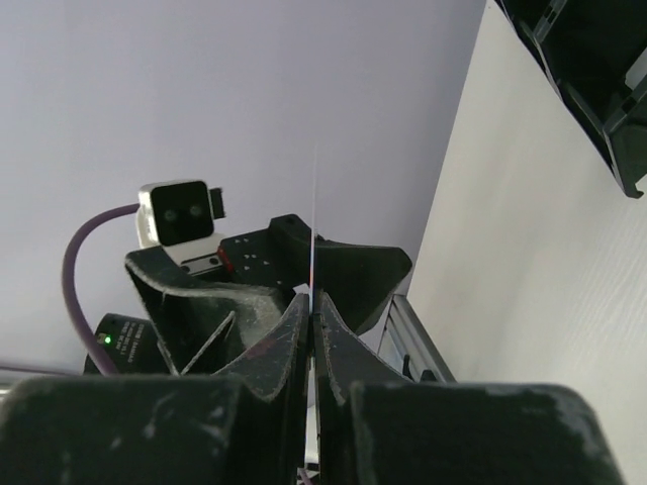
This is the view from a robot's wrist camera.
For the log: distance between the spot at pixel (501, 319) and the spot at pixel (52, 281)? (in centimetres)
72.3 cm
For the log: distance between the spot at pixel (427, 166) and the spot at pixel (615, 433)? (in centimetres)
48.7 cm
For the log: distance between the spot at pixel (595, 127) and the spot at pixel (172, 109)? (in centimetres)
56.0 cm
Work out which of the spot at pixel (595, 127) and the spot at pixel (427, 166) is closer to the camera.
The spot at pixel (595, 127)
